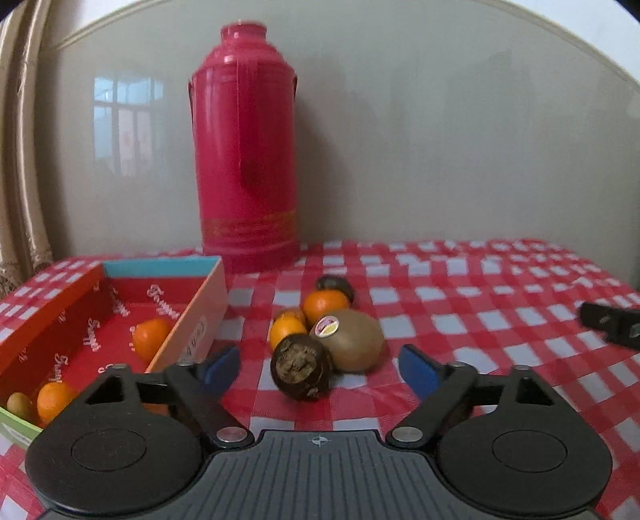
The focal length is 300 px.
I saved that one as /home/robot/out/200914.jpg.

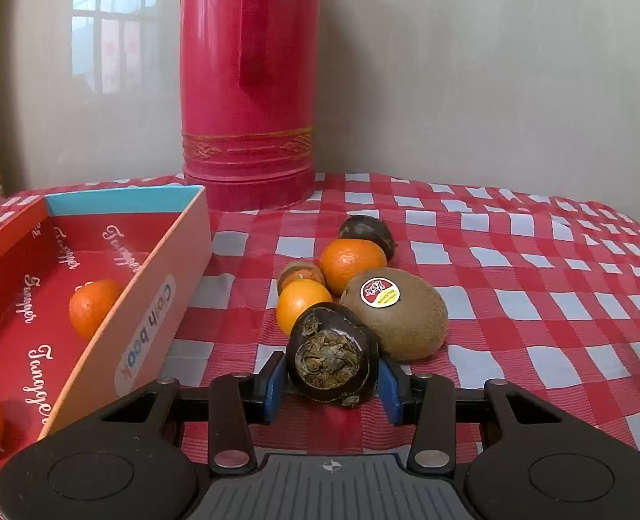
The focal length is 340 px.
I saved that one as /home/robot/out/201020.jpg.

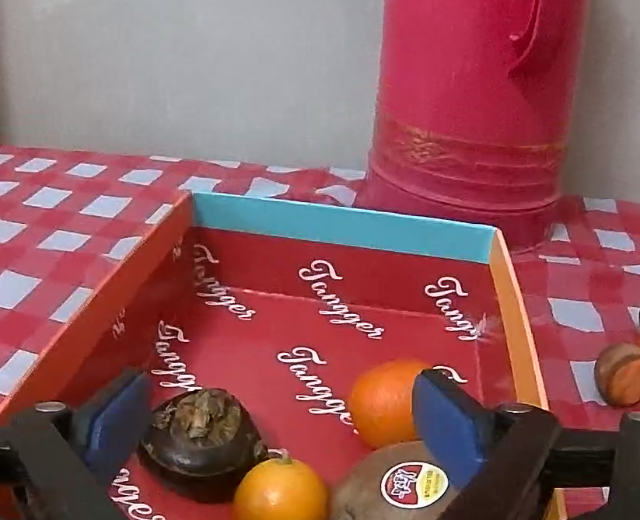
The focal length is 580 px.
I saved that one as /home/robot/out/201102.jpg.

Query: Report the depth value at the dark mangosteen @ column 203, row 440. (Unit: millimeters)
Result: ~196 mm
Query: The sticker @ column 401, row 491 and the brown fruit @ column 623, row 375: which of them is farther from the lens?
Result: the brown fruit
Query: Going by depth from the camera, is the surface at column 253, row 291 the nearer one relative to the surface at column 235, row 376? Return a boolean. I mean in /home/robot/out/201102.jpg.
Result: false
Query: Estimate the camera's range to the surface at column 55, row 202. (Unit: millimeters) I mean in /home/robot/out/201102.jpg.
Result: ~423 mm
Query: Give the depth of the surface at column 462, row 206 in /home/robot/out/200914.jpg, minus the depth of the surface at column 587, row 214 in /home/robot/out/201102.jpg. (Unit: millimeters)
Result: 68 mm
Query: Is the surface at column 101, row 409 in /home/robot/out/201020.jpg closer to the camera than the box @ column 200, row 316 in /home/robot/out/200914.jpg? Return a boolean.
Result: true
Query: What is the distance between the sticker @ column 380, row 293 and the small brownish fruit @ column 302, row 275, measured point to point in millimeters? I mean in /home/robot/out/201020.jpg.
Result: ~54 mm
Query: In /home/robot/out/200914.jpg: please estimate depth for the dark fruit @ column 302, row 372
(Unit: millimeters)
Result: ~190 mm
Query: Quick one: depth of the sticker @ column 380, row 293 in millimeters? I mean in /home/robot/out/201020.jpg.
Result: ~160 mm
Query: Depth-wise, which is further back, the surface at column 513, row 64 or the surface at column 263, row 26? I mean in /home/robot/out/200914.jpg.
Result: the surface at column 513, row 64
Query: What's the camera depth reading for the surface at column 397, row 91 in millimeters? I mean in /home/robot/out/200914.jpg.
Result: ~441 mm
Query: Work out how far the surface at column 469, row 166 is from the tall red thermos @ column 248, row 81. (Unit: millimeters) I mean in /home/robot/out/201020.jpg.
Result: ~339 mm
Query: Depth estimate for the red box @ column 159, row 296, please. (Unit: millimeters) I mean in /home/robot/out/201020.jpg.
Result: ~159 mm
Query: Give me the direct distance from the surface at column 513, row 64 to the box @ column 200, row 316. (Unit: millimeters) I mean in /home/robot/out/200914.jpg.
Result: ~703 mm
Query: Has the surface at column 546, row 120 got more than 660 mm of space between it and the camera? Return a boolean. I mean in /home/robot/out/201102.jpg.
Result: false
